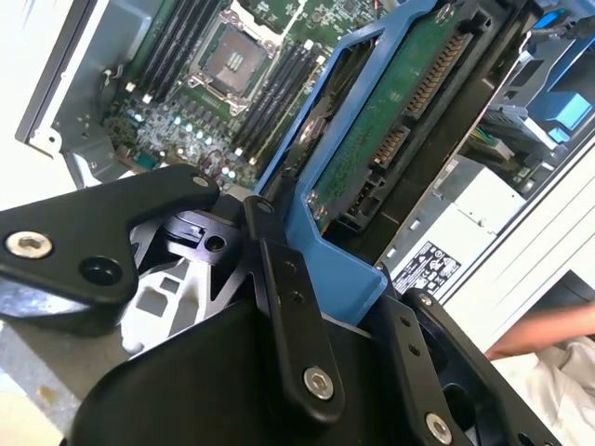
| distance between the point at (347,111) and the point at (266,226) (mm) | 59 |
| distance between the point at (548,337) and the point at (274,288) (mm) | 976 |
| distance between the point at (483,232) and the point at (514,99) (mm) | 132 |
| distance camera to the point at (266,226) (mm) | 111 |
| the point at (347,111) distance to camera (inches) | 6 |
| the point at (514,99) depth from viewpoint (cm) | 35 |
